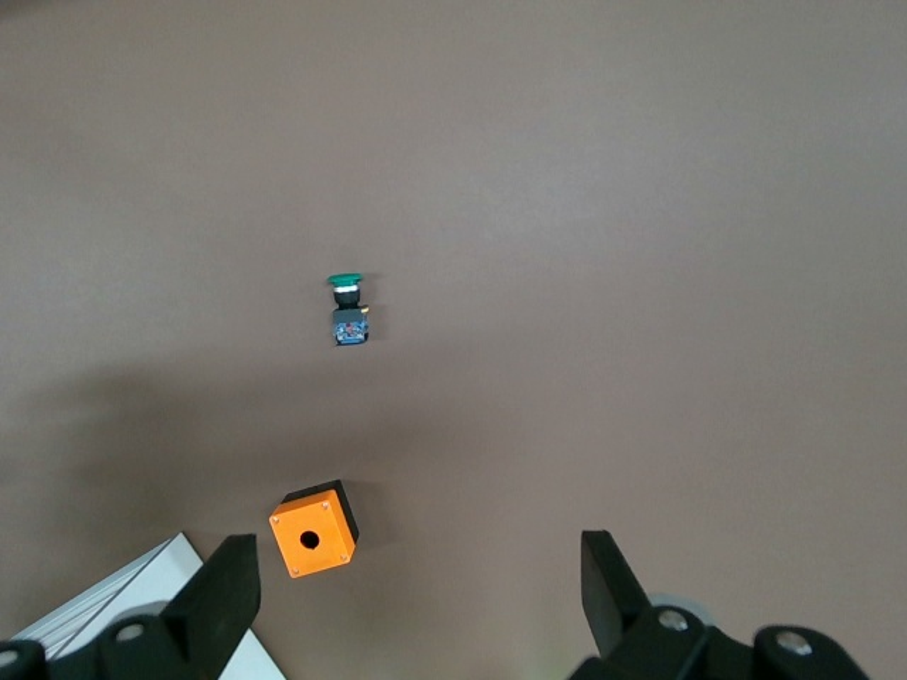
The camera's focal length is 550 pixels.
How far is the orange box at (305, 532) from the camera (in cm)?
59.8
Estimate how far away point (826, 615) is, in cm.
68.1
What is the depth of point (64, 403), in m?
0.658
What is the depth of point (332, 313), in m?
0.638
